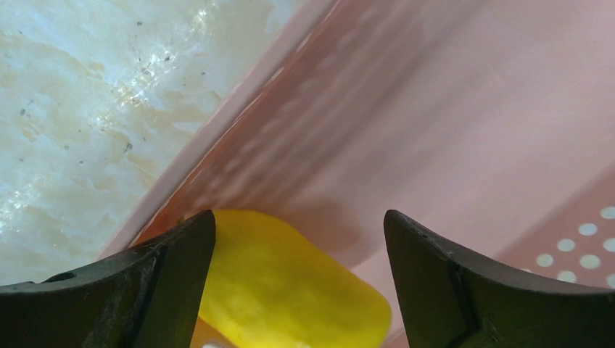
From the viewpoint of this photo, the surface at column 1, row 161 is 168mm away.
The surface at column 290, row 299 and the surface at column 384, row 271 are 95mm apart.
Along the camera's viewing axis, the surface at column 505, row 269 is 84mm out.
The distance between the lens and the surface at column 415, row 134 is 179mm.
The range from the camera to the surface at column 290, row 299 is 140mm.
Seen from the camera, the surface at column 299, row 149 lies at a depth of 177mm.
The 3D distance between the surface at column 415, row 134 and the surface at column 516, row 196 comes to 82mm.
